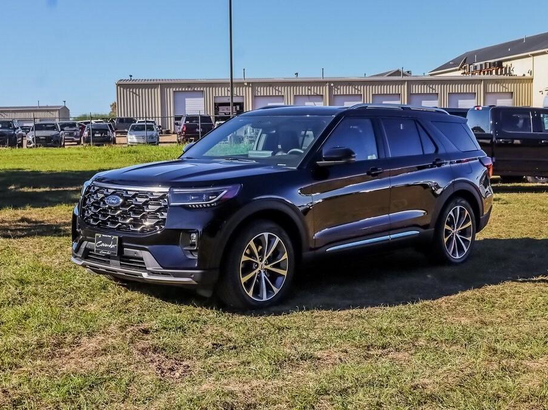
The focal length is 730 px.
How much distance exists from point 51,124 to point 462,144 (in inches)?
1399

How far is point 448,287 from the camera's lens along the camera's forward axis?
7.00 m

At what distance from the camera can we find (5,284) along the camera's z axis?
6.71 metres

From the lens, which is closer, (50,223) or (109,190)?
(109,190)

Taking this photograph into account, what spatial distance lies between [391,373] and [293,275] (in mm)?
1974

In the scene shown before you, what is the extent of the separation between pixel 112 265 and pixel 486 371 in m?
3.02

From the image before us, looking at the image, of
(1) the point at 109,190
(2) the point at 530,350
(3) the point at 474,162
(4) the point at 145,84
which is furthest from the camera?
(4) the point at 145,84

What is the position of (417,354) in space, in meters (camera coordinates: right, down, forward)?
(0.95, 0.99, 4.83)

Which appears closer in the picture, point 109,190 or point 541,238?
point 109,190

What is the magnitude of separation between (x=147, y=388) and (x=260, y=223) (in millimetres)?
2052

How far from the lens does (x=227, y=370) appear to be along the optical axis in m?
4.54

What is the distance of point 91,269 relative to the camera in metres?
6.25

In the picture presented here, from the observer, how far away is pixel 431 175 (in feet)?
25.2

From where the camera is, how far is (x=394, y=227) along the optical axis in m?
7.22

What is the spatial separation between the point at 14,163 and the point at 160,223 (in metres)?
22.1

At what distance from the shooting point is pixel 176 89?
179ft

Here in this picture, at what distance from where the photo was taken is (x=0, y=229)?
1002cm

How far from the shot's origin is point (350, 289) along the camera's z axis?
6.82 metres

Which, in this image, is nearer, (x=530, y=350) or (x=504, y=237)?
(x=530, y=350)

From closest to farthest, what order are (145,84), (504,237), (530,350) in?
(530,350) → (504,237) → (145,84)

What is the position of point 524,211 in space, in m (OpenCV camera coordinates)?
(4.31, 0.10, 12.60)

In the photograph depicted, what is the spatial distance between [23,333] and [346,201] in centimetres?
298

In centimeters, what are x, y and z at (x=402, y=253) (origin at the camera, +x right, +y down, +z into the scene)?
(155, 59, 885)
